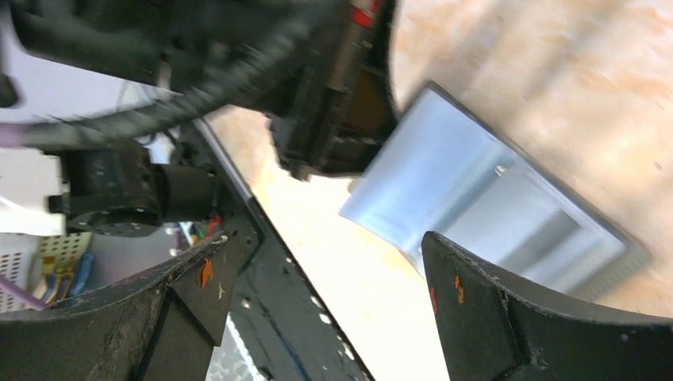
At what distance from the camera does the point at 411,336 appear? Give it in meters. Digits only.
0.247
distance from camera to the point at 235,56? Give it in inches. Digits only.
5.6
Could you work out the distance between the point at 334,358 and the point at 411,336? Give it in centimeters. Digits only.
7.9
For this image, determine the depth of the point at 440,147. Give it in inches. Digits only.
8.3
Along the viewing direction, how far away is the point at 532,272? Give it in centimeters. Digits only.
18.1
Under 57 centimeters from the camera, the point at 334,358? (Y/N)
Y
